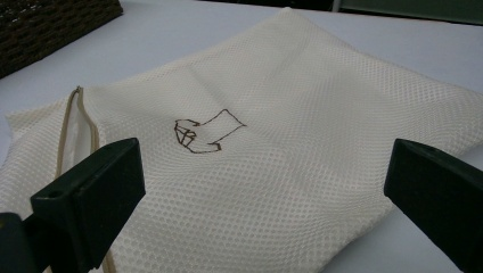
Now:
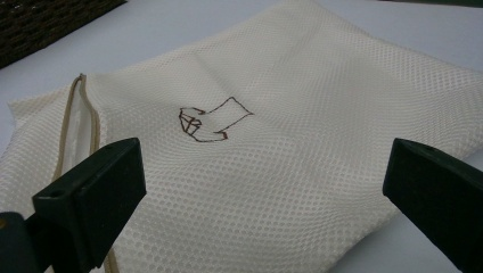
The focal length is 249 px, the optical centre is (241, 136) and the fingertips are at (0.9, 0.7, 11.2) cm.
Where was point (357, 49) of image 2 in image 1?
[344, 63]
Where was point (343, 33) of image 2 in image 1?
[331, 48]
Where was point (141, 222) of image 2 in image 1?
[139, 231]
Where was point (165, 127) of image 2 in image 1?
[161, 139]
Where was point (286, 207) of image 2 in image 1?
[277, 215]
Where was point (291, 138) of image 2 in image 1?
[281, 149]
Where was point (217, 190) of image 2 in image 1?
[211, 200]
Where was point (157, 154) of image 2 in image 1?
[154, 165]
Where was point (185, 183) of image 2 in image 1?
[180, 193]
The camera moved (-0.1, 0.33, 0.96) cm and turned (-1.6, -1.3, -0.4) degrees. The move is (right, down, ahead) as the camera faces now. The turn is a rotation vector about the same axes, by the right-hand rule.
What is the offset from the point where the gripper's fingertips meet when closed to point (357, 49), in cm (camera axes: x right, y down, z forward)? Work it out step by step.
In image 1: (344, 63)
Lens distortion: small
With the camera's turn undone = (344, 63) rotated by (1.6, 1.3, 0.4) degrees = (352, 55)
Disparity in y = 55 - 49 = 6 px, too small to triangulate
Depth by eye ~ 26.1 cm
Right of the camera ~ 12.3 cm
Down from the camera ~ -9.2 cm
From the fingertips = (right, down, depth) - fingertips = (12.3, -9.2, 26.1) - (0.9, 0.7, 11.2) = (11.4, -9.9, 14.9) cm
If I closed now, would that point be between the fingertips? no
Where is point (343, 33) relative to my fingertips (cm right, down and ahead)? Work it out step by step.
In image 1: (331, 48)
Lens distortion: small
With the camera's turn undone = (331, 48) rotated by (1.6, 1.3, 0.4) degrees = (339, 40)
Disparity in y = 40 - 33 = 7 px, too small to triangulate
Depth by eye ~ 28.1 cm
Right of the camera ~ 11.7 cm
Down from the camera ~ -11.7 cm
From the fingertips = (right, down, depth) - fingertips = (11.7, -11.7, 28.1) - (0.9, 0.7, 11.2) = (10.8, -12.4, 16.9) cm
If I closed now, would that point be between the fingertips? no
